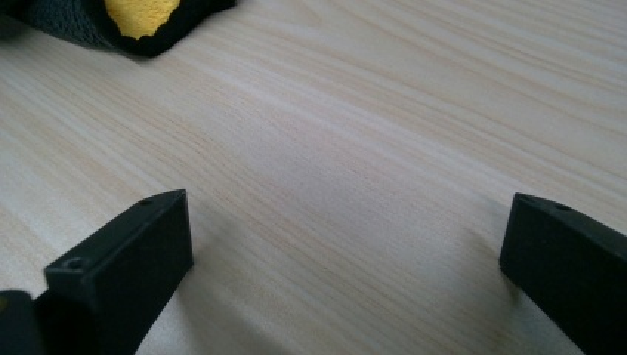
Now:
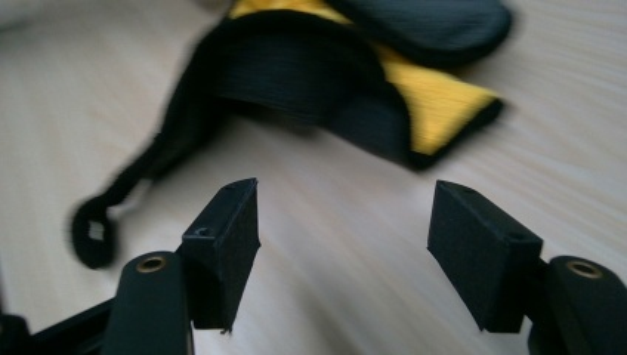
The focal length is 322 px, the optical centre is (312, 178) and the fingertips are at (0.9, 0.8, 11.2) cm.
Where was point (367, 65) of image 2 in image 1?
out of view
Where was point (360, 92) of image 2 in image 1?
out of view
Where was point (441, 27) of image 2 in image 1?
out of view
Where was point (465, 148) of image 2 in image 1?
[207, 25]
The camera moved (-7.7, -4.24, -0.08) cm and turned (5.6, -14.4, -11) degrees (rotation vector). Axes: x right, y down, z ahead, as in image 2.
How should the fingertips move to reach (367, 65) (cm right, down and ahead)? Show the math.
Match in image 1: out of view, so can't triangulate
Estimated depth ~ 15.9 cm
Right of the camera = (x - centre x) * depth / focal length = (367 - 312) * 15.9 / 322 = 2.7 cm
Down from the camera = (y - centre y) * depth / focal length = (65 - 178) * 15.9 / 322 = -5.6 cm
Offset = (right, down, depth) - fingertips = (2.7, -5.6, 15.9) - (0.9, 0.8, 11.2) = (1.8, -6.4, 4.7) cm
Between the fingers? no
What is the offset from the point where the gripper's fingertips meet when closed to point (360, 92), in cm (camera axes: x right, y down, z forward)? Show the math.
Match in image 1: out of view, so can't triangulate
Estimated depth ~ 17.1 cm
Right of the camera = (x - centre x) * depth / focal length = (360 - 312) * 17.1 / 322 = 2.5 cm
Down from the camera = (y - centre y) * depth / focal length = (92 - 178) * 17.1 / 322 = -4.6 cm
Offset = (right, down, depth) - fingertips = (2.5, -4.6, 17.1) - (0.9, 0.8, 11.2) = (1.6, -5.4, 5.9) cm
Between the fingers? no
